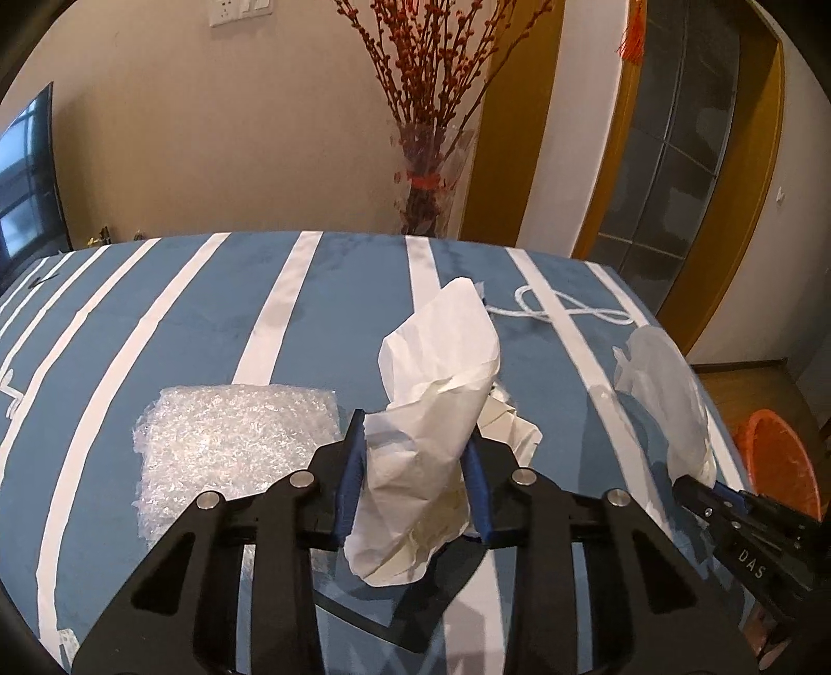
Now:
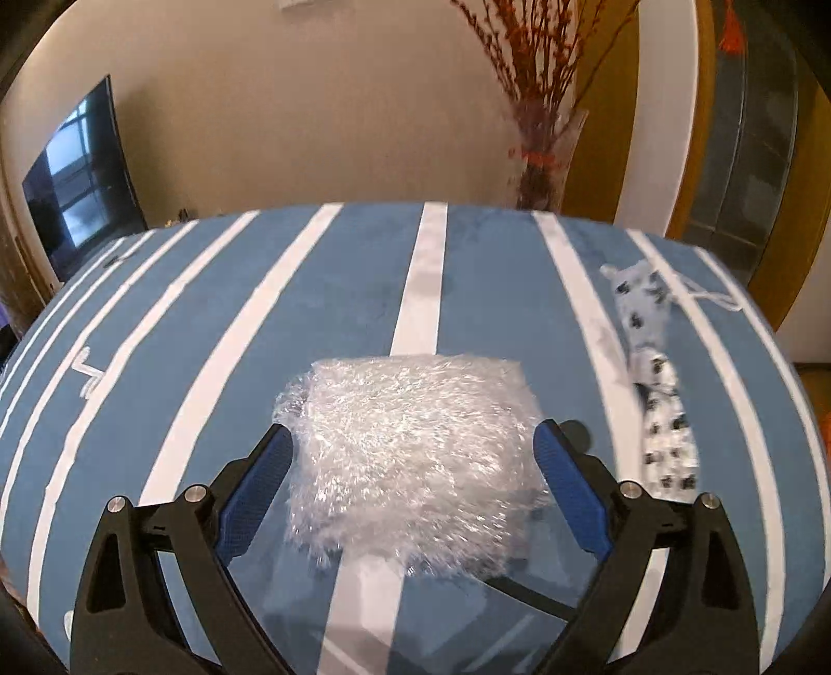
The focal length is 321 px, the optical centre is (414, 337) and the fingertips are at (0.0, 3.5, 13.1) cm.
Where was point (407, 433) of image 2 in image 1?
[213, 453]
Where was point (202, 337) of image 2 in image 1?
[96, 363]
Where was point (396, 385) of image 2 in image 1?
[211, 412]
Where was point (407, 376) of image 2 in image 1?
[220, 404]
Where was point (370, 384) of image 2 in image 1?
[194, 410]
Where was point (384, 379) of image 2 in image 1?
[203, 406]
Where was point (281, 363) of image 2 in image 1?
[149, 390]
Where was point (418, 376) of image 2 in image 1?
[228, 404]
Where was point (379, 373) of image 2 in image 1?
[201, 401]
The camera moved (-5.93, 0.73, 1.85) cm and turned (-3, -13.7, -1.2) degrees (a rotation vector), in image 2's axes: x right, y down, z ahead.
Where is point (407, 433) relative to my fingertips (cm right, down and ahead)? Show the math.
Match in image 1: (213, 453)
Lens distortion: too large to triangulate
Estimated depth ≈ 12.0 cm
Right of the camera = (x - centre x) · depth / focal length = (407 - 414) · 12.0 / 321 = -0.3 cm
Down from the camera = (y - centre y) · depth / focal length = (433 - 337) · 12.0 / 321 = 3.6 cm
Offset = (right, down, depth) - fingertips = (-0.3, 3.6, 12.0) - (0.0, 3.5, 13.1) = (-0.3, 0.1, -1.1) cm
Between the fingers? yes
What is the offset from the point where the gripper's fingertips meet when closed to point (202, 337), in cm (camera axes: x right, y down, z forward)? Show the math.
Match in image 1: (96, 363)
Lens distortion: too large to triangulate
Estimated depth ≈ 21.2 cm
Right of the camera ≈ -16.6 cm
Down from the camera ≈ 0.0 cm
Offset = (right, down, depth) - fingertips = (-16.6, 0.0, 21.2) - (0.0, 3.5, 13.1) = (-16.6, -3.5, 8.1) cm
Between the fingers? no
